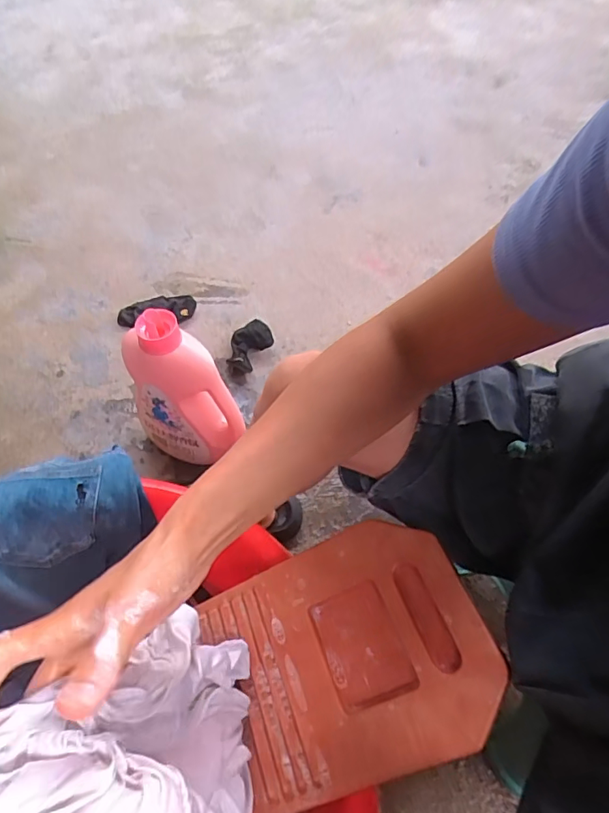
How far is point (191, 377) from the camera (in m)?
0.743
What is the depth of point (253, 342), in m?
0.961
